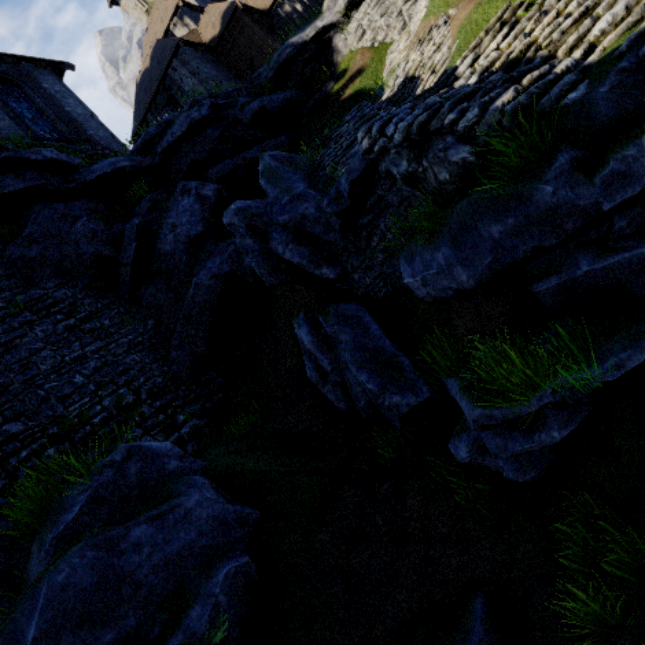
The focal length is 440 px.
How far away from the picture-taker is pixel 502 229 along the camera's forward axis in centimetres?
517

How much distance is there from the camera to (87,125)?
2022 centimetres

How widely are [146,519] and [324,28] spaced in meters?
19.5

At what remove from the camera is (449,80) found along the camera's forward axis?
25.4ft

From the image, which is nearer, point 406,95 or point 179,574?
point 179,574

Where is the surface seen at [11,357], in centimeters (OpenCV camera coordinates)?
(-829, 87, 1249)

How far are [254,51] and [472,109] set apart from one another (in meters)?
25.1

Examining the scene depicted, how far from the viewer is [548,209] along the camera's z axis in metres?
4.55

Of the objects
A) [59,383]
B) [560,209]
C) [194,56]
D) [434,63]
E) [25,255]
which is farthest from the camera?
[194,56]

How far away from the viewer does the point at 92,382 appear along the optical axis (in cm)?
1303

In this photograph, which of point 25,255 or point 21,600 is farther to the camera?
point 25,255

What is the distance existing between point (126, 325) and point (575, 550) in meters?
13.6

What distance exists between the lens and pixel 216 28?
86.7ft

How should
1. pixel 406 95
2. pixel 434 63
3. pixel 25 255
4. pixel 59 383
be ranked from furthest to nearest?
pixel 25 255, pixel 59 383, pixel 406 95, pixel 434 63

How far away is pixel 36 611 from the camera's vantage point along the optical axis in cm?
614

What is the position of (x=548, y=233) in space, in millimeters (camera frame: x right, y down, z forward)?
(2539, -1002, 4698)

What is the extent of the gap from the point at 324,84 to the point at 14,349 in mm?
15314

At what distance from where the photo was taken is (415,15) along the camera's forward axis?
14.7m

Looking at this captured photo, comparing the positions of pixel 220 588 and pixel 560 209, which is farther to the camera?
pixel 220 588

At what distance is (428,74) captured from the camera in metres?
9.50

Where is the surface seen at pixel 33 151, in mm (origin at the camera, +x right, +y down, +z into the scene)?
(-9870, -5946, 15471)

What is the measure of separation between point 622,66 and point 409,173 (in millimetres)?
3478

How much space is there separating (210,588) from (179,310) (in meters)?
10.0
